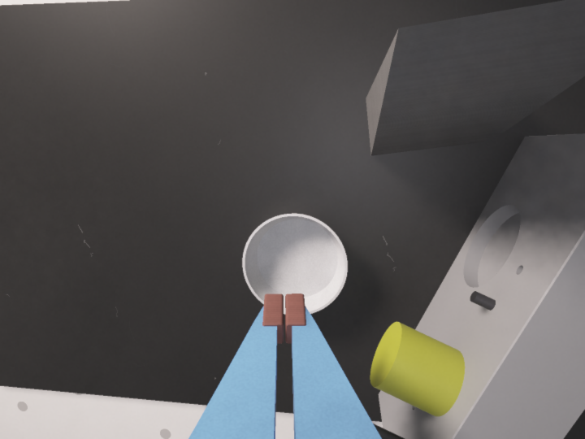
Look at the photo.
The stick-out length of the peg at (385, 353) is 0.029 meters.
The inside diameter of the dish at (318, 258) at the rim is 0.057 meters.
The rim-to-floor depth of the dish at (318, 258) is 0.014 meters.
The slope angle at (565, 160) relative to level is 90 degrees.
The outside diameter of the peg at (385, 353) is 0.031 meters.
